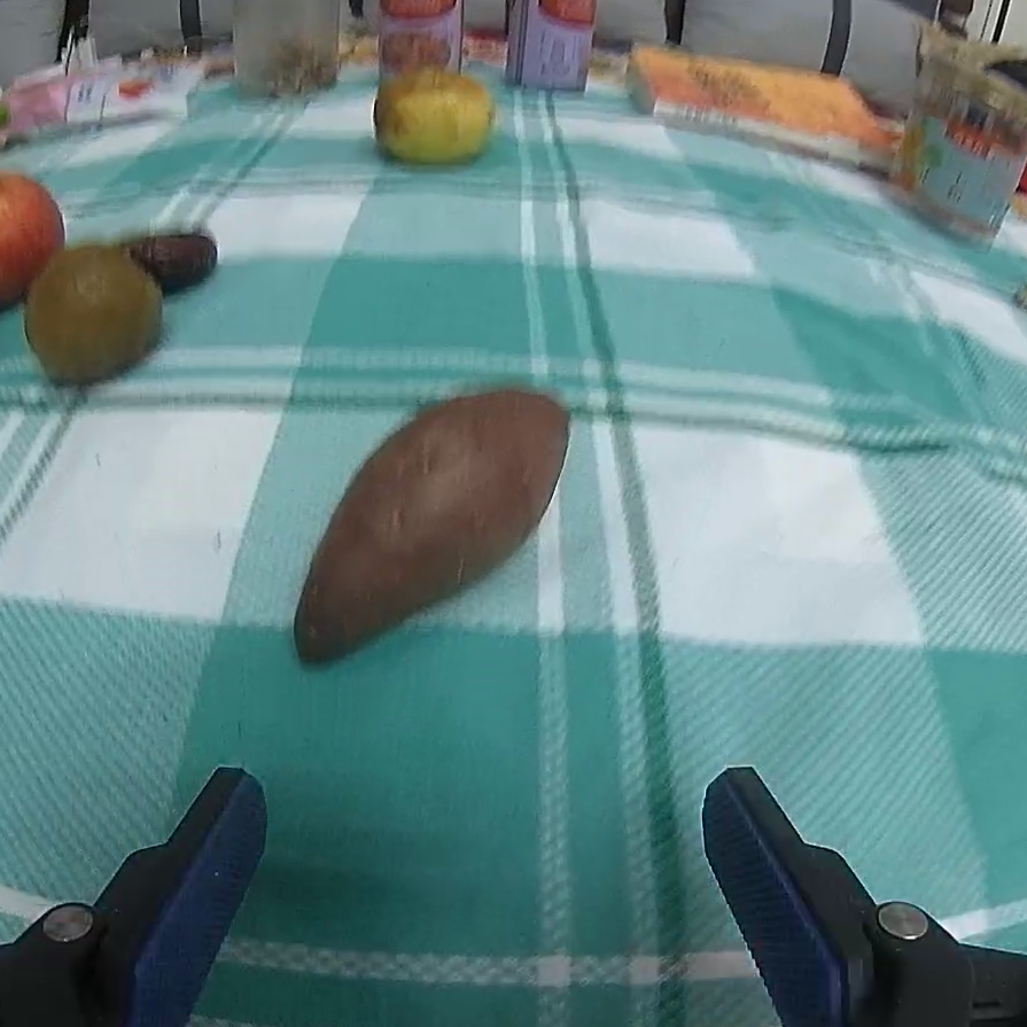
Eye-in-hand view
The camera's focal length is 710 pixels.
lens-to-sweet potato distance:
14.0 cm.
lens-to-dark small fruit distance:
22.7 cm.
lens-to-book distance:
41.4 cm.
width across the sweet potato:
3.6 cm.
